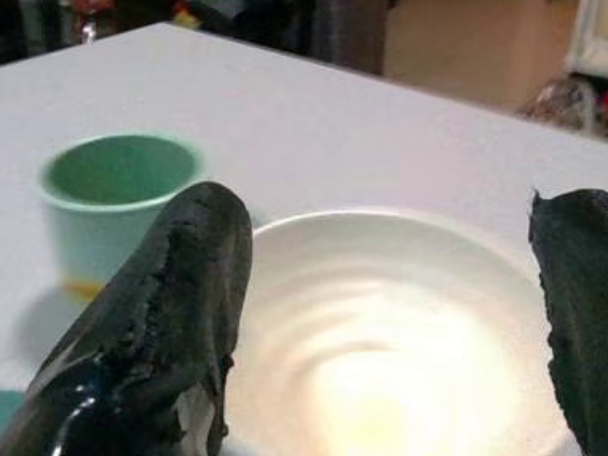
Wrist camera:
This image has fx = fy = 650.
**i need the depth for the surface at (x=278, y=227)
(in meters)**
Approximately 0.303 meters.

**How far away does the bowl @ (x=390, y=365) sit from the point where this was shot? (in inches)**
It's 12.2 inches away.

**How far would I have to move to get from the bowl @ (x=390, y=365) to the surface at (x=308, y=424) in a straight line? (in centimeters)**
It's about 5.1 centimeters.

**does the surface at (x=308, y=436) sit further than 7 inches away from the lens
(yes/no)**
yes

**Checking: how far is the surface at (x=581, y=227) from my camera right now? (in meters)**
Close to 0.082 meters.

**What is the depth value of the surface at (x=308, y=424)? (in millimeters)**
It's about 281 millimeters away.

